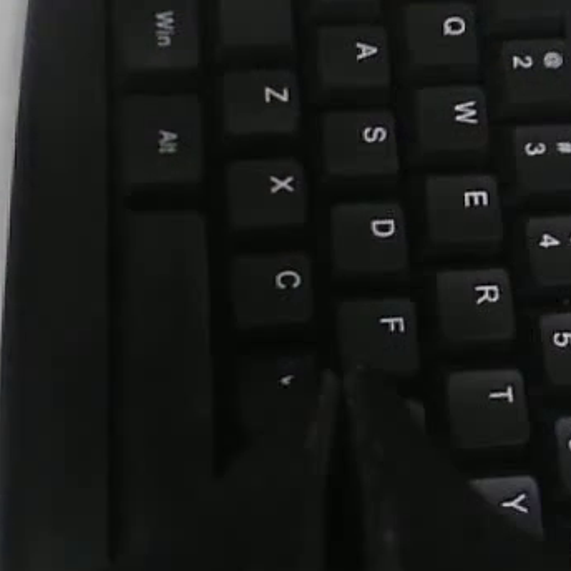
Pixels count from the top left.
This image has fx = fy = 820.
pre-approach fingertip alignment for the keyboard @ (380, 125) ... Right 0.009 meters / up 0.039 meters.
